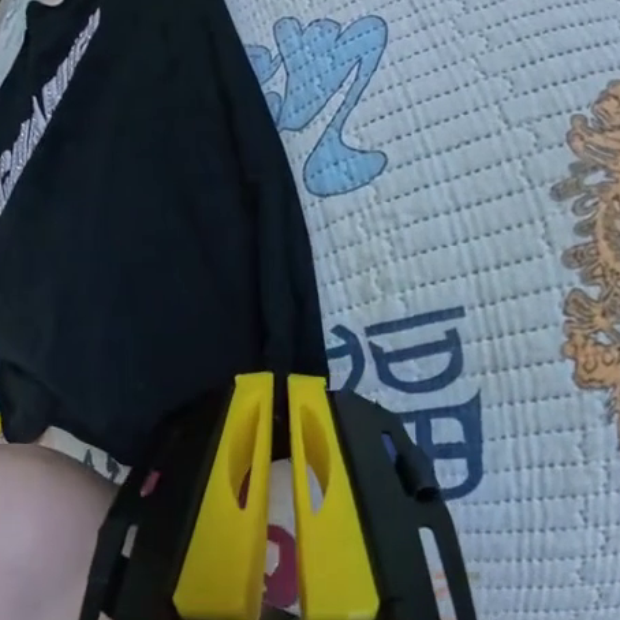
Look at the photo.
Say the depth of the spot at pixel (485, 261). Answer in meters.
0.162 meters
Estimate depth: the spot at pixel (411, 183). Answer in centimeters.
18.0 centimeters
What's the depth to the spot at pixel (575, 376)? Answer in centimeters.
13.8 centimeters
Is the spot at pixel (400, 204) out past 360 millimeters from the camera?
No
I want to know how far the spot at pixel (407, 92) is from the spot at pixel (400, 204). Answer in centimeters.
6.1 centimeters
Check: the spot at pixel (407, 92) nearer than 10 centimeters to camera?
No
